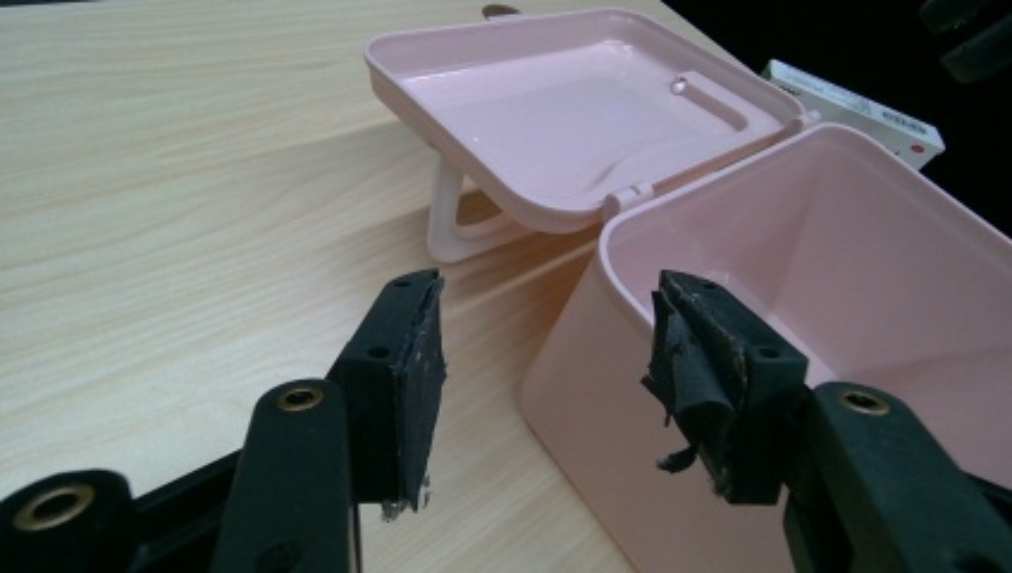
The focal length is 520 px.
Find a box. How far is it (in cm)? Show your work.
Pixel: (908, 137)
Opposite edges: (767, 65), (936, 154)
Span in pixels = sqrt((936 - 767)**2 + (154 - 65)**2) = 191 px
Actual span ~ 14.2 cm
Distance from the camera = focal length * actual span / span in pixels = 520 * 14.2 / 191 = 38.7 cm
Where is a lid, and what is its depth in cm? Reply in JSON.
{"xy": [581, 111], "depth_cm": 29.8}
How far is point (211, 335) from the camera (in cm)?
25.7
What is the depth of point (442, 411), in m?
0.264
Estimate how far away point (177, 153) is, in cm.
31.8
